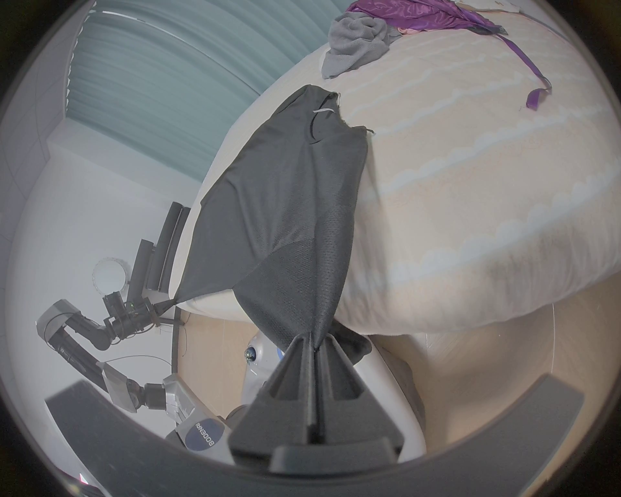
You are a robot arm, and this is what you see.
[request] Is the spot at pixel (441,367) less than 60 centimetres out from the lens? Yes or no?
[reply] Yes
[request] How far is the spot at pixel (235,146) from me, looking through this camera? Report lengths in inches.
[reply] 24.7 inches
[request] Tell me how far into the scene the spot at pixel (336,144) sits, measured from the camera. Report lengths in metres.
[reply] 0.171 metres
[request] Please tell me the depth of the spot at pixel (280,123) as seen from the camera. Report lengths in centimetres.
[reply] 30.8 centimetres
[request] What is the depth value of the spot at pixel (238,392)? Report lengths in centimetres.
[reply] 77.9 centimetres
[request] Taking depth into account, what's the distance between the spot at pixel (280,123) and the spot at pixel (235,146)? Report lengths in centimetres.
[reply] 45.2 centimetres
